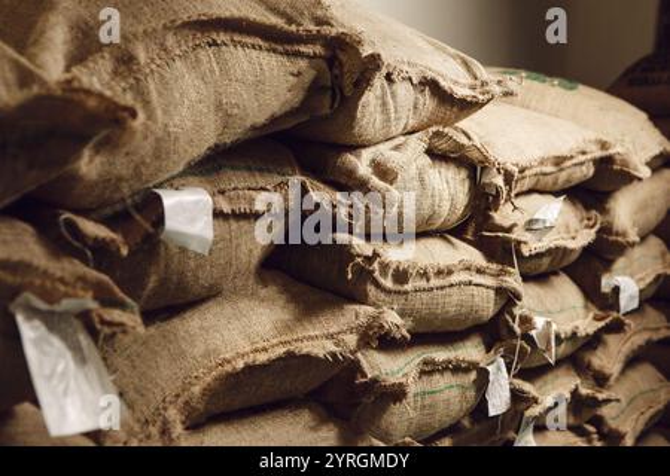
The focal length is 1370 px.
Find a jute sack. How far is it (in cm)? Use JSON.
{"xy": [237, 353], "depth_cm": 263.4}
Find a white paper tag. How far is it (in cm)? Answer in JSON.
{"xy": [63, 363], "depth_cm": 227.5}
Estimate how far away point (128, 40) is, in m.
2.358
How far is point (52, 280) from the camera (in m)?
2.244
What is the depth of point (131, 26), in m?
2.382
